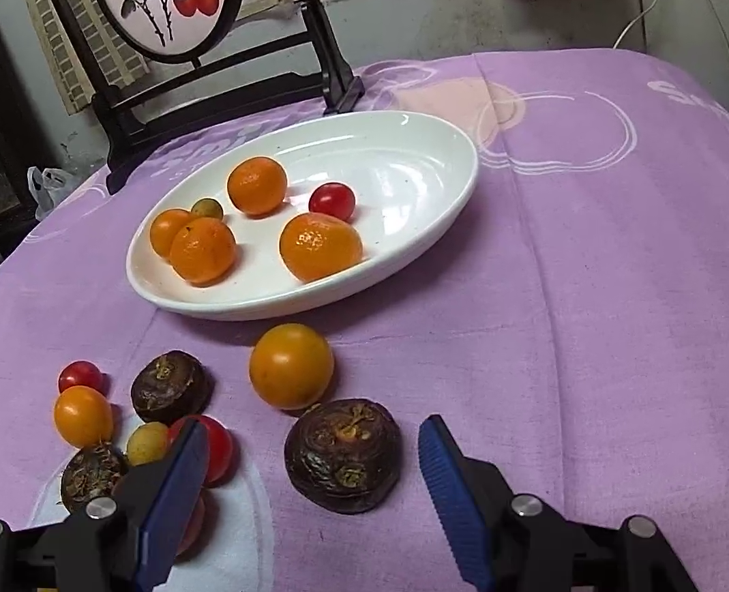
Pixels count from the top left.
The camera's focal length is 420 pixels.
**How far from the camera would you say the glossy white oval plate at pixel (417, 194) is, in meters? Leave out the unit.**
0.28

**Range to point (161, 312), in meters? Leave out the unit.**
0.26

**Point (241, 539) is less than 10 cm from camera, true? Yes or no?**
No

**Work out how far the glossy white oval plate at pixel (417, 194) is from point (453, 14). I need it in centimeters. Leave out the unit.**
86

